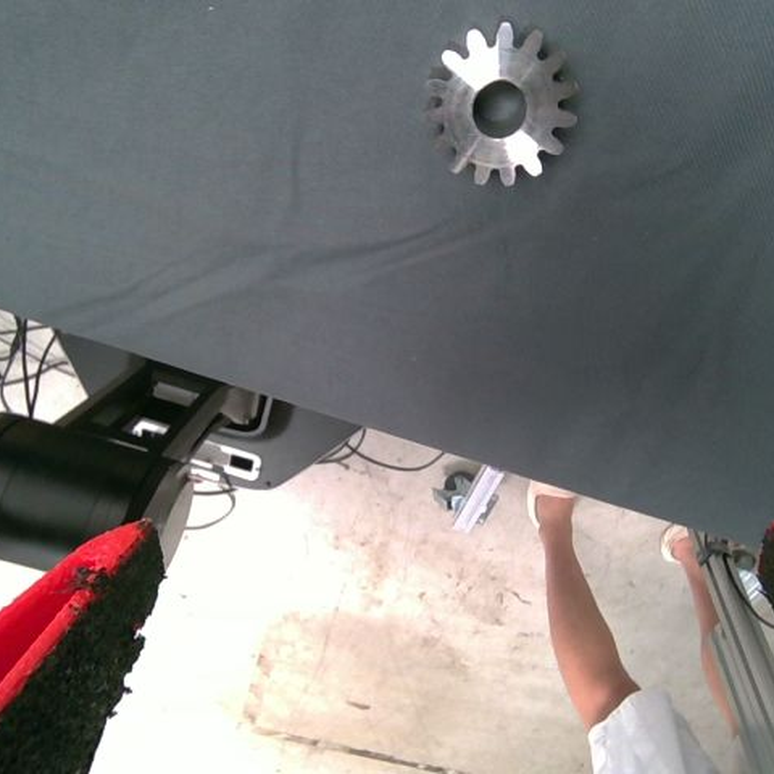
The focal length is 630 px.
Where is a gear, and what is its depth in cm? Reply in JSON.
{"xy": [508, 63], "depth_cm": 16.5}
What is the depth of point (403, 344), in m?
0.245
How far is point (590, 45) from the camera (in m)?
0.181
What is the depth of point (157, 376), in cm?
83.2
